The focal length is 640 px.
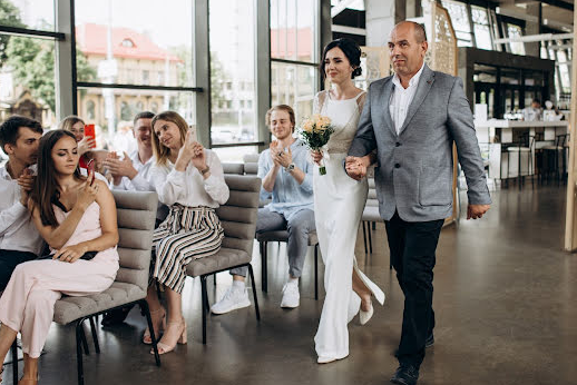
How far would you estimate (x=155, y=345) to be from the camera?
3468 millimetres

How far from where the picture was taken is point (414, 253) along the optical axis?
3204 millimetres

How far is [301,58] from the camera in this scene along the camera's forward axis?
10590 mm

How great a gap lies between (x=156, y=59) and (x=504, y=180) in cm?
818

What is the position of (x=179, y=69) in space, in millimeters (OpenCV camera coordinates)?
(-1429, -1619, 8449)

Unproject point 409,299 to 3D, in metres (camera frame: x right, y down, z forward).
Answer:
(0.61, 0.54, 3.25)

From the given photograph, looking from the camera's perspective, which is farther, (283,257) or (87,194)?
(283,257)

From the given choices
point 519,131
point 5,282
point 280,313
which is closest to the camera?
point 5,282

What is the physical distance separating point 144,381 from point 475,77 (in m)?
16.4

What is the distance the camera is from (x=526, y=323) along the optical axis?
4.15 metres

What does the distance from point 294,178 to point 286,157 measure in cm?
58

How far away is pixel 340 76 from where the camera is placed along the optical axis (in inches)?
141

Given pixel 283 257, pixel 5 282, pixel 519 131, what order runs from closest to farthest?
pixel 5 282 → pixel 283 257 → pixel 519 131

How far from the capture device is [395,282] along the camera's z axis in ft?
17.3

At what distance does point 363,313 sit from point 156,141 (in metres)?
1.75

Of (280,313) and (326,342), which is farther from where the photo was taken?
(280,313)

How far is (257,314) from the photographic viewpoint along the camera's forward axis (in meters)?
4.28

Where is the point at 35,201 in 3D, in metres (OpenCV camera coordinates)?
(-1.27, 0.05, 3.22)

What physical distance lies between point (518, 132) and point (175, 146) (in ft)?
41.3

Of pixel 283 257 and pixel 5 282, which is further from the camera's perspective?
pixel 283 257

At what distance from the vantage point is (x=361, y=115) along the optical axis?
348cm

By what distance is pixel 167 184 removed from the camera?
395 cm

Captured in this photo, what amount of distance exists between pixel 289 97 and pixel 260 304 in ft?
19.9
